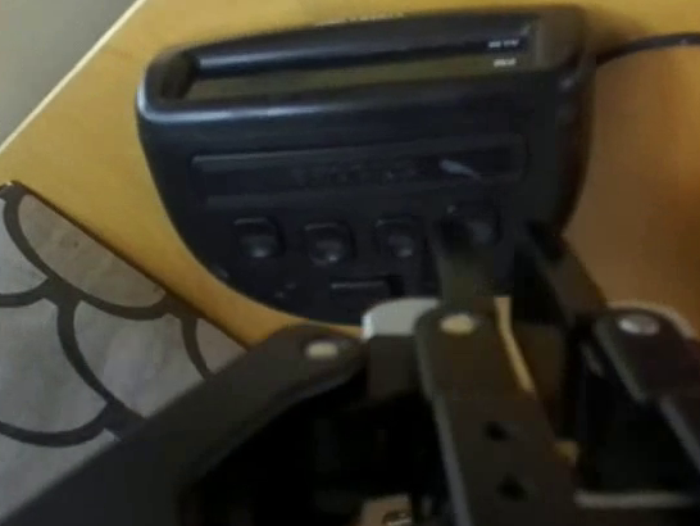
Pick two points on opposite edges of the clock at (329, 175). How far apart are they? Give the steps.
Physical span ≈ 9.1 cm
Endpoints: (160, 196), (588, 144)
Span in the image = √((588 − 160)² + (196 − 144)²) = 431 px
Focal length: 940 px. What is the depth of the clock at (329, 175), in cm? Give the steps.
Depth = focal length × physical span / span in the image = 940 × 9.1 / 431 = 19.8 cm
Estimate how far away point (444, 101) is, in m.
0.186
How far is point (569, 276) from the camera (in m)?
0.145
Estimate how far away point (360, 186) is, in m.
0.196
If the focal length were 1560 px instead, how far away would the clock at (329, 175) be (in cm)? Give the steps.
Depth = focal length × physical span / span in the image = 1560 × 9.1 / 431 = 32.9 cm
